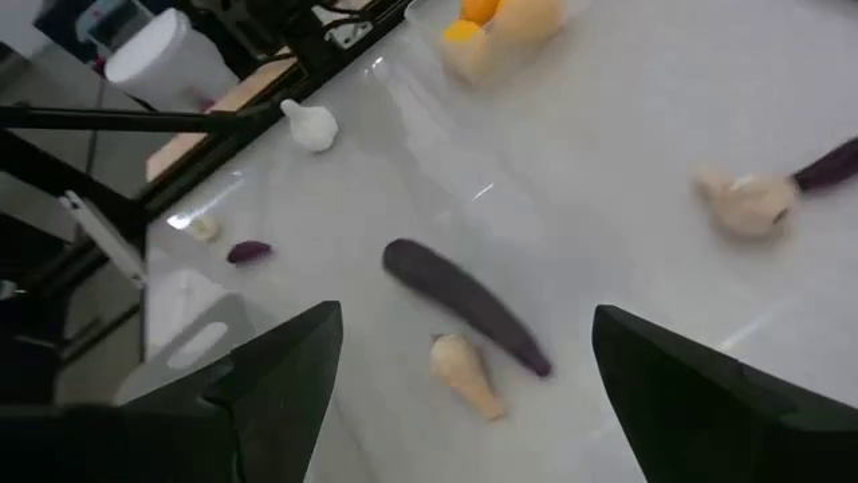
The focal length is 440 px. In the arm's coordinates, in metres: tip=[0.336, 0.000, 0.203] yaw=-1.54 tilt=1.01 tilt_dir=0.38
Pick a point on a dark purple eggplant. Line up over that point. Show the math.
Dark purple eggplant: at (418, 267)
Going straight down, the gripper lands at: (614, 434)
Error right in the image ≈ -0.113 m
Error up in the image ≈ 0.125 m
Image right, in the arm's axes = (cos(yaw), sin(yaw)) = (cos(-1.54), sin(-1.54)) = (0.031, -1.000)
Image up, in the arm's axes = (-sin(yaw), cos(yaw)) = (1.000, 0.031)
Move = error right × image right + error up × image up = -0.113 × (0.031, -1.000) + 0.125 × (1.000, 0.031) = (0.121, 0.117) m
New position = tip + move = (0.336, 0.000) + (0.121, 0.117) = (0.457, 0.117) m
Distance to move = √(0.121² + 0.117²) = 0.168 m
Lined up already (within 0.02 m)? 0.168 ≥ 0.02, so no
